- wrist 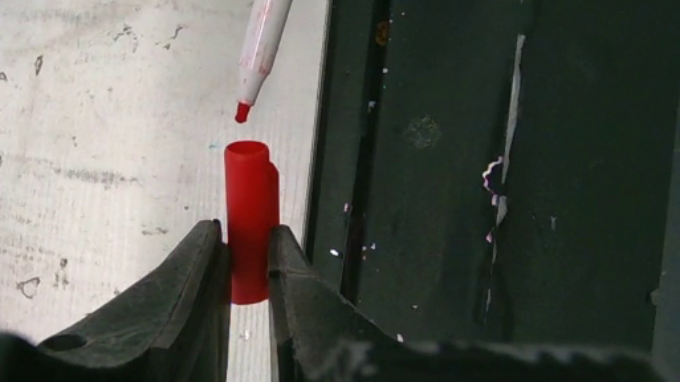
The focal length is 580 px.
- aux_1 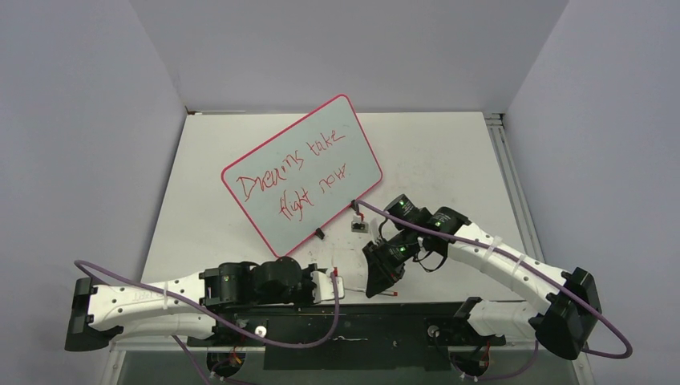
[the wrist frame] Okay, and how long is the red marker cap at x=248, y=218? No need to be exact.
4 cm
